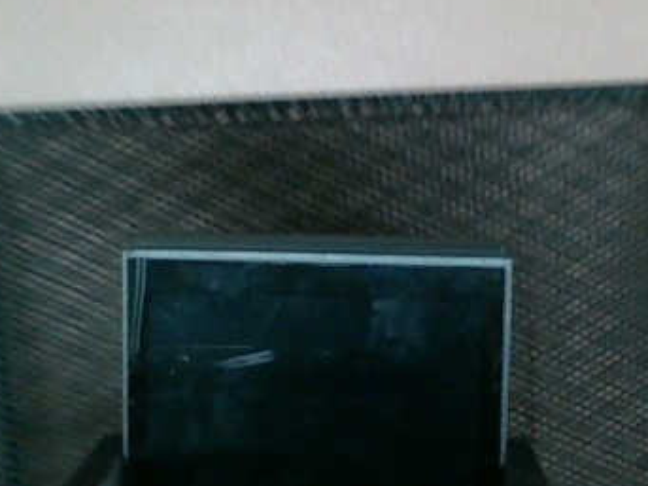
Input: how far away is the black phone seen at (318, 396) from the camera in this shot
Output: approx. 13.6 centimetres
Input: Is distance camera to pixel (248, 260) smaller than 6 centimetres?
Output: no
Input: depth of pixel (136, 67)
Output: approx. 24.8 centimetres
Input: Find the depth of pixel (588, 243).
Output: approx. 26.2 centimetres
Input: Could you estimate how much farther pixel (123, 121) is from the camera than pixel (341, 426)?
Output: approx. 11.2 centimetres
